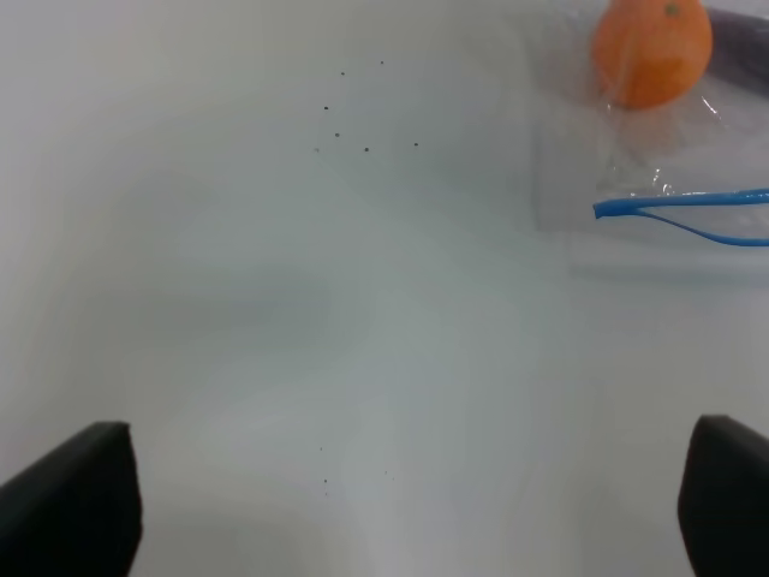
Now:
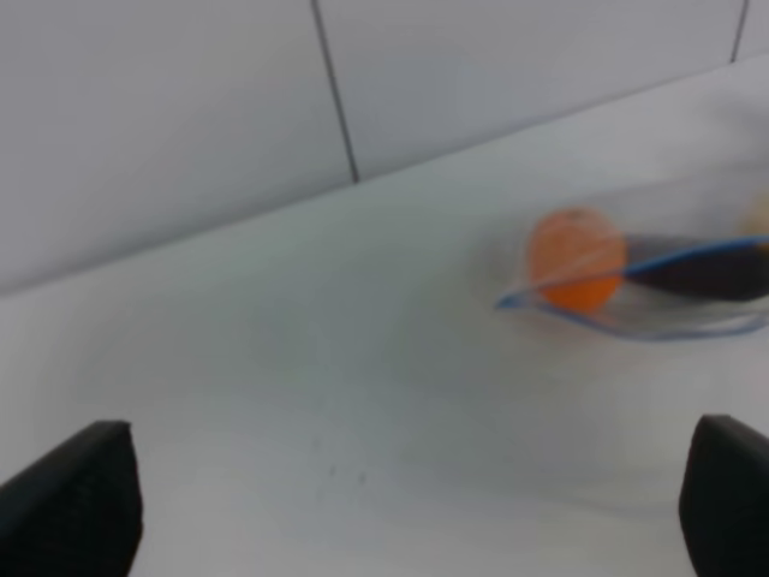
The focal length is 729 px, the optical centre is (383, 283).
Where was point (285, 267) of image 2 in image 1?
out of view
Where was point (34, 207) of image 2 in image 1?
out of view
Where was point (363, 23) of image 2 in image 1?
out of view
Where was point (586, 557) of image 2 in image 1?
[566, 248]
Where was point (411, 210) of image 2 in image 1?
out of view
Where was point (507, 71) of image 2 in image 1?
out of view
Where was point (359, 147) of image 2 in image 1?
out of view
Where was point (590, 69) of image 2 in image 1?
out of view
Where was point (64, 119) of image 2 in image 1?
out of view
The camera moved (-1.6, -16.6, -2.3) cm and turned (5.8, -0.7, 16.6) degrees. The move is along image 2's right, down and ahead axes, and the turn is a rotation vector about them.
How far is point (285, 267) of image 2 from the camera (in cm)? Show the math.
Same point in image 1: out of view, so can't triangulate
Estimated depth ≈ 65.7 cm
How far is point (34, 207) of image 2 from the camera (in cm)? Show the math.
Same point in image 1: out of view, so can't triangulate
Estimated depth ≈ 69.0 cm
